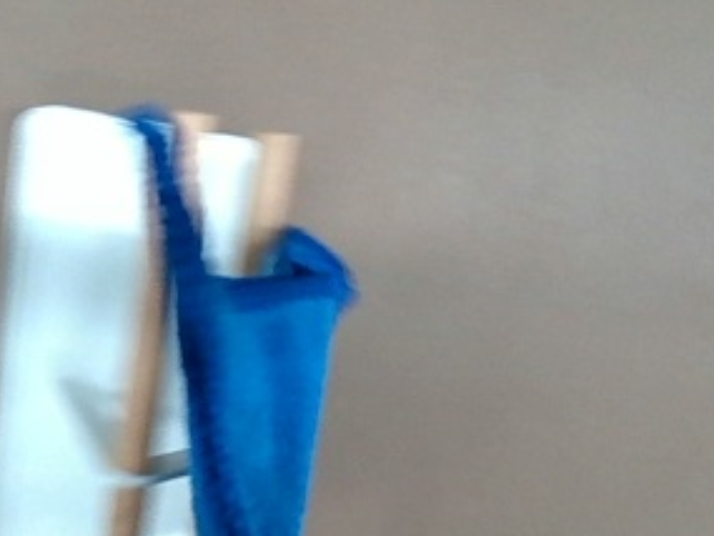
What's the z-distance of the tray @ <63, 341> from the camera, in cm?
42.1 cm

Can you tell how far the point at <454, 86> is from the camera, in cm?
50.1 cm

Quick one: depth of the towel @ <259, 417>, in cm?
17.6 cm

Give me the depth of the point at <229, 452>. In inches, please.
6.5 in

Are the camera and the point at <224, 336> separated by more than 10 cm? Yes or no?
yes

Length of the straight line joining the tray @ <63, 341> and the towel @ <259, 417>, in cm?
26.8 cm

